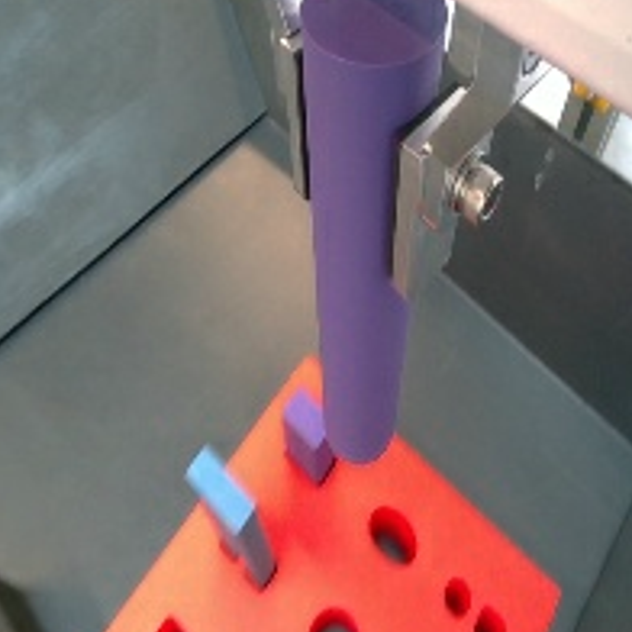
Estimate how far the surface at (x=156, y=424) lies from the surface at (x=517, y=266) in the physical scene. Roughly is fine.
Around 34 centimeters.
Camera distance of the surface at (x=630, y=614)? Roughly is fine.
Around 35 centimeters.
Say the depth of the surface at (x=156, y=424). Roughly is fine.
Around 45 centimeters.
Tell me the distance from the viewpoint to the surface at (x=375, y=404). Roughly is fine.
Around 19 centimeters.
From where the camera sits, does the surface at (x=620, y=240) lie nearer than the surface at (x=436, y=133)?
No.
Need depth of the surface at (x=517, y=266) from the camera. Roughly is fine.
Around 43 centimeters.
